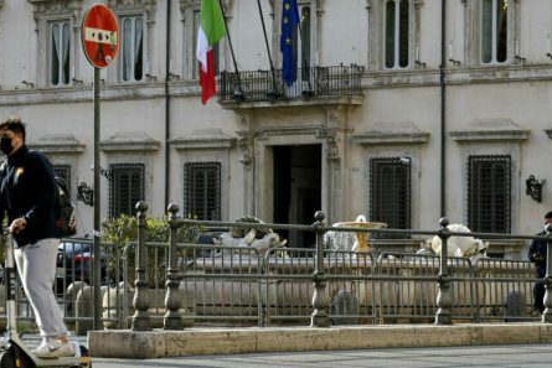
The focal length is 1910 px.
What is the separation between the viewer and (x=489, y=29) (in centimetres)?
4524

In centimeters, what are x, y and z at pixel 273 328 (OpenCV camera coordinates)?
(-2, 139, 1825)

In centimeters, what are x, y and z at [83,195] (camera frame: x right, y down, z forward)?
(-506, 29, 5016)

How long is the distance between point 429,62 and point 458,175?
2816 millimetres

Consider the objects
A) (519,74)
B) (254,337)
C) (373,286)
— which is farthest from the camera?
(519,74)

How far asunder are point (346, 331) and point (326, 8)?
29162 mm

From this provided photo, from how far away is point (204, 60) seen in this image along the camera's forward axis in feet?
147

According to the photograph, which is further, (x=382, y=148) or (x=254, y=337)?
(x=382, y=148)

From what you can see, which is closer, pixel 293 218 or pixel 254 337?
pixel 254 337

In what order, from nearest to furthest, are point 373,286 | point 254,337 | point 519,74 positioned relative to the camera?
1. point 254,337
2. point 373,286
3. point 519,74

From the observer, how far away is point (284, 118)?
48.0m

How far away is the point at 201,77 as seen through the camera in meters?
45.4

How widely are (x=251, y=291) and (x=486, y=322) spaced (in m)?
4.14

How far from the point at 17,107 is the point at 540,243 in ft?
100

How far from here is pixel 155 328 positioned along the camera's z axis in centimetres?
1861

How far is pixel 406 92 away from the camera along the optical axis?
46287 millimetres

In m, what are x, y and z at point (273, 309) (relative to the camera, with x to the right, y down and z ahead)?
(-0.03, 1.32, 20.05)

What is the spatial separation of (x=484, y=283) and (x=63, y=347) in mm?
9628

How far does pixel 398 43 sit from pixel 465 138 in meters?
3.10

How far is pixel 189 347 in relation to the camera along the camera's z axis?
17.2m

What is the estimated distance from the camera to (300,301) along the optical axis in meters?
20.5

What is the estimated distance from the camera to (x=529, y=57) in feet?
146
